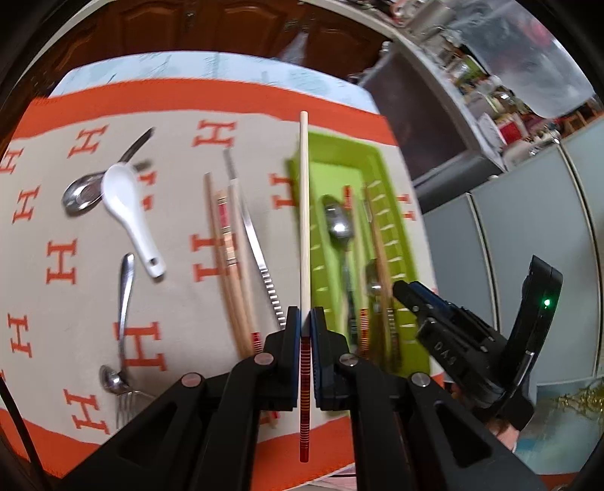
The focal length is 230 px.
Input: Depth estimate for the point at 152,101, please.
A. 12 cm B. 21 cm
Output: B. 21 cm
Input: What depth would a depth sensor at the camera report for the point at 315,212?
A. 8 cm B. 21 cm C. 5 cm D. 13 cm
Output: B. 21 cm
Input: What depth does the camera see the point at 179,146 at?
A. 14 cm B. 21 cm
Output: B. 21 cm
